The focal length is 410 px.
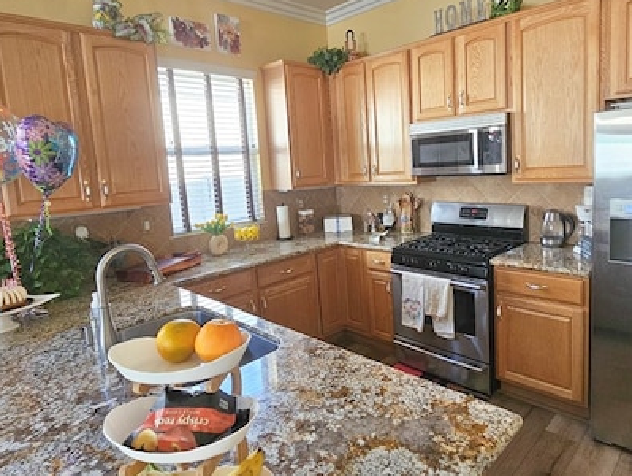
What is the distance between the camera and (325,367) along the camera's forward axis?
4.08 feet

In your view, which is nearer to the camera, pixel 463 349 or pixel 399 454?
pixel 399 454

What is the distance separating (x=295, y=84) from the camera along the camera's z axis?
325 centimetres

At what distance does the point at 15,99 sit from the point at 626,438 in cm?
350

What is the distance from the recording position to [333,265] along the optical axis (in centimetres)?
334

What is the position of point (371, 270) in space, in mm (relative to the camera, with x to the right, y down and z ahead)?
(445, 236, 3134)

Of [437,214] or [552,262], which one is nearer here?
[552,262]

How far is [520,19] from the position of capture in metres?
2.26

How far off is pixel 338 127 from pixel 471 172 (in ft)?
4.33

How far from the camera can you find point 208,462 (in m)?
0.71

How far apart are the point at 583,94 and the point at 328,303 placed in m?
2.26

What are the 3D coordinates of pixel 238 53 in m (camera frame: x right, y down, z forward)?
(-0.61, -1.50, 3.22)

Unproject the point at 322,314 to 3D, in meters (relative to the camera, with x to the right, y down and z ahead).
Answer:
(0.07, 0.59, 3.29)

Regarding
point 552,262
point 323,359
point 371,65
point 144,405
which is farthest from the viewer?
point 371,65

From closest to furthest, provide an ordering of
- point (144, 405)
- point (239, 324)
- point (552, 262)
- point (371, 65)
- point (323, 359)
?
point (144, 405) → point (323, 359) → point (239, 324) → point (552, 262) → point (371, 65)

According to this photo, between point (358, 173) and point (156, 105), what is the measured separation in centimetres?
164

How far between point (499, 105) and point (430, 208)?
1072 millimetres

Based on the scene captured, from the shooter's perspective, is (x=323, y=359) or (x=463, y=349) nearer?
(x=323, y=359)

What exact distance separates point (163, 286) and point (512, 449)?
204 cm

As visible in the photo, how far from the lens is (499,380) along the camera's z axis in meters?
2.54

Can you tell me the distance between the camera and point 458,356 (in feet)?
8.61

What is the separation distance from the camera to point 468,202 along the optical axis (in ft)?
9.93

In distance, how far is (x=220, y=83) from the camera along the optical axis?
3210 mm
